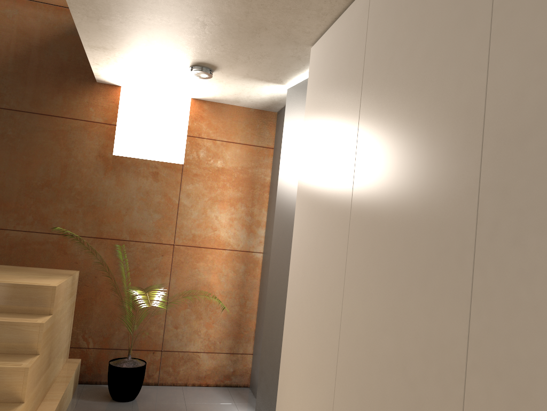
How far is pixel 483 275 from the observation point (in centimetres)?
117

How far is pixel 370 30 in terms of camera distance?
200 cm

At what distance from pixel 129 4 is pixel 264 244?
2.39 meters

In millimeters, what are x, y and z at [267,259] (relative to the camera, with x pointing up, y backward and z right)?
(-472, -4161, -54)

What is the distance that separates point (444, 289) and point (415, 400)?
349 millimetres

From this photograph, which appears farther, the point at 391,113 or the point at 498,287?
the point at 391,113

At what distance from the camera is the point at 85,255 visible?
3.96 metres

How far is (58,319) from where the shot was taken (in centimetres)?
320

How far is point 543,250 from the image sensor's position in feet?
3.28

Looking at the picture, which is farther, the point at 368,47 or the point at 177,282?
the point at 177,282

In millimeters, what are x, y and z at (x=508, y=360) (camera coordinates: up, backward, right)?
(-347, -1060, 526)

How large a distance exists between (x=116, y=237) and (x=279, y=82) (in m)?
1.88

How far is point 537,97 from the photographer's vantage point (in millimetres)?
1067

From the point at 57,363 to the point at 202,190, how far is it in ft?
5.80

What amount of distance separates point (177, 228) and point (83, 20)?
1.90 metres

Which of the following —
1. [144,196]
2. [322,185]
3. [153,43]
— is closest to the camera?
[322,185]

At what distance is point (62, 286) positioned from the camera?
3.22m

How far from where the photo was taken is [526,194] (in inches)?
41.9

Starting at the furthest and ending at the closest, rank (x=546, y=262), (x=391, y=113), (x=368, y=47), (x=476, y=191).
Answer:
1. (x=368, y=47)
2. (x=391, y=113)
3. (x=476, y=191)
4. (x=546, y=262)

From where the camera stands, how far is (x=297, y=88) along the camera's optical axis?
11.3ft

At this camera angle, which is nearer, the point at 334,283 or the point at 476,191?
the point at 476,191

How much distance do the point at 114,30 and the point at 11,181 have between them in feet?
5.67

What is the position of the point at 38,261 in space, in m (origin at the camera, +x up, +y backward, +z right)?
(-0.46, -3.87, -1.92)
